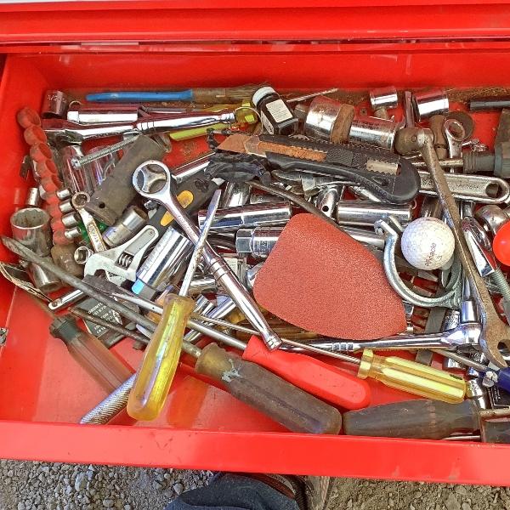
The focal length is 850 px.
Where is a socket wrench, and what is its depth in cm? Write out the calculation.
Pixel: (165, 195)
Endpoints: (141, 165), (277, 345)
Span in pixels = √((277 - 141)² + (345 - 165)²) = 226 px
Actual span ≈ 18.9 cm
Depth = focal length × actual span / span in pixels = 850 × 18.9 / 226 = 71.1 cm
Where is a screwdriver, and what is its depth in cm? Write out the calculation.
Pixel: (276, 361)
Endpoints: (87, 277), (368, 399)
Span in pixels = √((368 - 87)² + (399 - 277)²) = 306 px
Actual span ≈ 24.6 cm
Depth = focal length × actual span / span in pixels = 850 × 24.6 / 306 = 68.3 cm
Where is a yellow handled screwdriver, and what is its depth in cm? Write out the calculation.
Pixel: (384, 370)
Endpoints: (201, 316), (463, 393)
Span in pixels = √((463 - 201)² + (393 - 316)²) = 273 px
Actual span ≈ 22.2 cm
Depth = focal length × actual span / span in pixels = 850 × 22.2 / 273 = 69.1 cm
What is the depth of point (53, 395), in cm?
72.9
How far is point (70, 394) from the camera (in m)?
0.73
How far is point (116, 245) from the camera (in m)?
0.74
